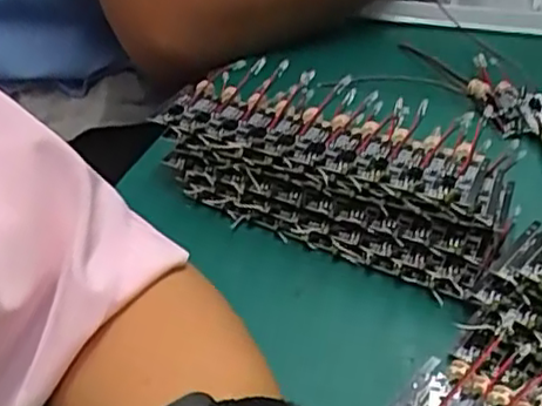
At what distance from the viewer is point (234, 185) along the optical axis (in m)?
0.37

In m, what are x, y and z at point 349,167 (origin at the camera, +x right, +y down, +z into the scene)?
(0.036, -0.017, 0.342)

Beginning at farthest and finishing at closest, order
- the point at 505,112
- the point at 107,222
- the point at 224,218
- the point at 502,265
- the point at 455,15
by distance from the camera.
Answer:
the point at 455,15, the point at 505,112, the point at 224,218, the point at 502,265, the point at 107,222

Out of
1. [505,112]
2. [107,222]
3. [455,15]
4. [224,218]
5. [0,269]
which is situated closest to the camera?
[0,269]

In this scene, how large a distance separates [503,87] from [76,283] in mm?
336

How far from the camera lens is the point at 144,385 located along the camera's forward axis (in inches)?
8.95

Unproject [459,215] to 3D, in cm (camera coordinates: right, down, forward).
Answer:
(8.3, 0.5, 32.8)

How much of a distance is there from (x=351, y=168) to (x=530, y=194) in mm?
107

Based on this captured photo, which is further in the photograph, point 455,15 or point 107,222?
point 455,15

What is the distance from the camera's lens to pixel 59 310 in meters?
0.22

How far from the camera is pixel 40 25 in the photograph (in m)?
0.61

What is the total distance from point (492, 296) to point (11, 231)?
19.3cm

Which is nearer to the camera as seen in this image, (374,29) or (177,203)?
(177,203)

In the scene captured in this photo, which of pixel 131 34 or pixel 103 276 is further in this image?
pixel 131 34

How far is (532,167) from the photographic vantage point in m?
0.40

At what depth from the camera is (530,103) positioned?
0.45 metres

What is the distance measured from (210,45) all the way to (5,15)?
205 millimetres

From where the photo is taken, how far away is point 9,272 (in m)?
0.21

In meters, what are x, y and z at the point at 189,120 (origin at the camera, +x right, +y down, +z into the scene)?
(-0.041, -0.042, 0.371)

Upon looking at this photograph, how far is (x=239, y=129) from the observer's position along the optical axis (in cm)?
36.7

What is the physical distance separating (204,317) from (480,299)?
0.429 feet

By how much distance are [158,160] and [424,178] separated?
0.446 feet

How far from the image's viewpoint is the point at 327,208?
0.35 metres
